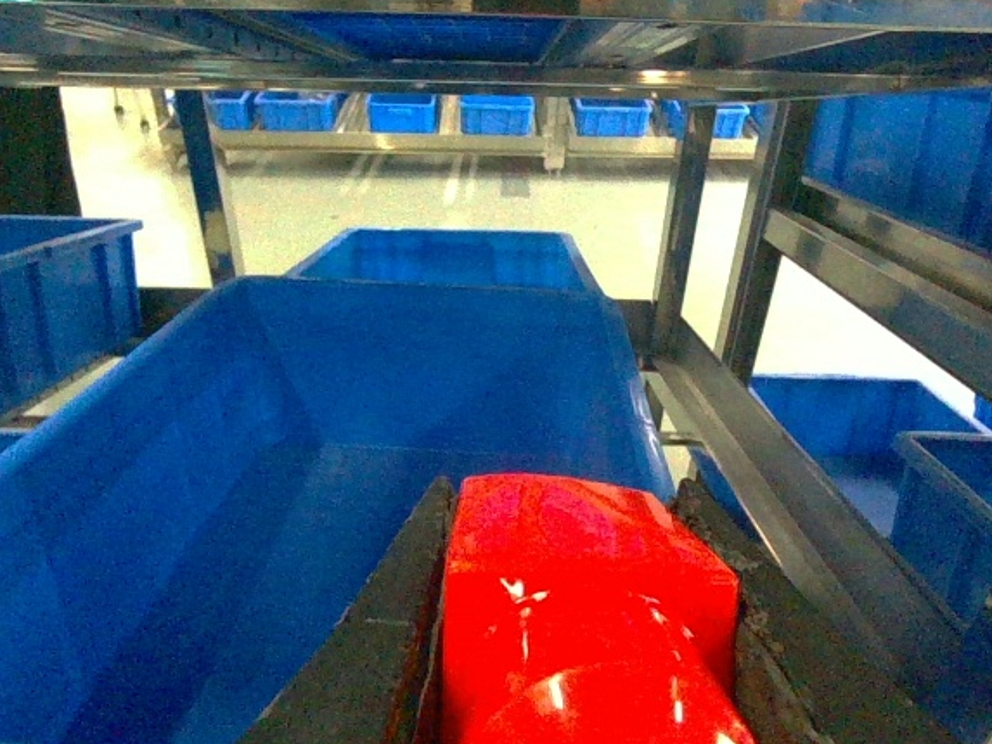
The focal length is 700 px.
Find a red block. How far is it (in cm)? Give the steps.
Position in the image: (587, 615)
Edges: (442, 609), (736, 609)
Apparent span = 736 − 442 = 294 px
Real span ≈ 3.2 cm
Depth = focal length × real span / apparent span = 700 × 3.2 / 294 = 7.6 cm
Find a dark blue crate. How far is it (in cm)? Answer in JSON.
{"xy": [194, 504], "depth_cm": 51.1}
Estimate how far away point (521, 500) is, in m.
0.089
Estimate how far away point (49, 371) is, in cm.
84.0
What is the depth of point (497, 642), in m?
0.071
